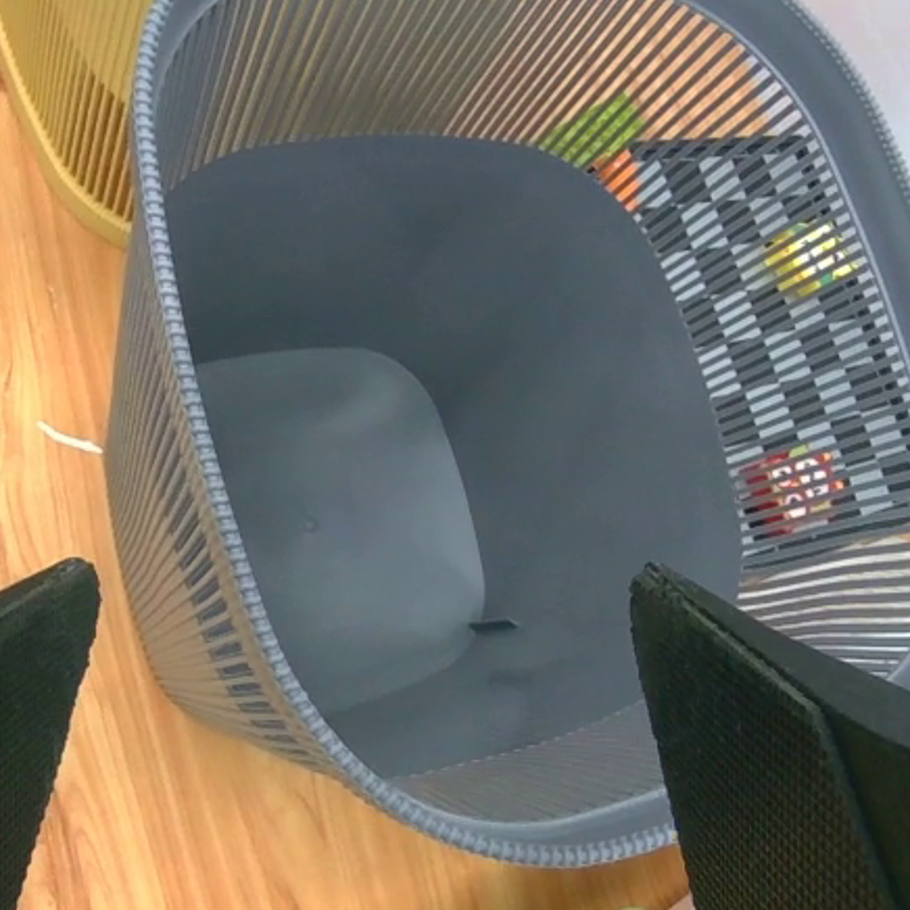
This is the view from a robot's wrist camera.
Laterally, the large grey container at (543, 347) lies away from the gripper tips by 7.8 cm to the right.
The approach depth from the fingertips to the large grey container is about 25.2 cm.
